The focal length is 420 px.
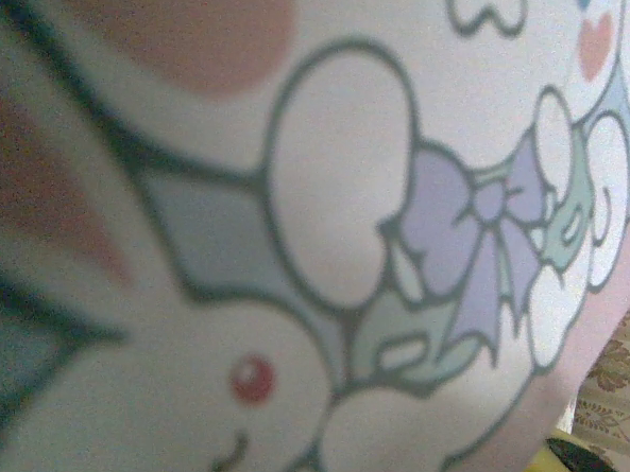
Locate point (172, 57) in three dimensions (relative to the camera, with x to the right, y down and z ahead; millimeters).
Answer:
(-11, -13, 30)

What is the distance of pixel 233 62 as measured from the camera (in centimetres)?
3.2

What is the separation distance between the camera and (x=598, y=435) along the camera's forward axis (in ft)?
1.741

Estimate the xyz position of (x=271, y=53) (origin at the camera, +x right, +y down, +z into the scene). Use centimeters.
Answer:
(-0.3, -1.4, 3.3)

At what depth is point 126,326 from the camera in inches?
1.16

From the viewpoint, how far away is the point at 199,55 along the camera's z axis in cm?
3.1

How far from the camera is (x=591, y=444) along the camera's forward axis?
1.748 ft

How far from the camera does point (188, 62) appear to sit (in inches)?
1.21

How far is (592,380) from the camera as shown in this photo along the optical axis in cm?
55.1

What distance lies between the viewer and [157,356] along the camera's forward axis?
0.099 feet

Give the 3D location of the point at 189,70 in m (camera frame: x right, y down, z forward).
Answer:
(-0.009, -0.012, 0.031)

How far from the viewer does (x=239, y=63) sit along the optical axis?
32 millimetres
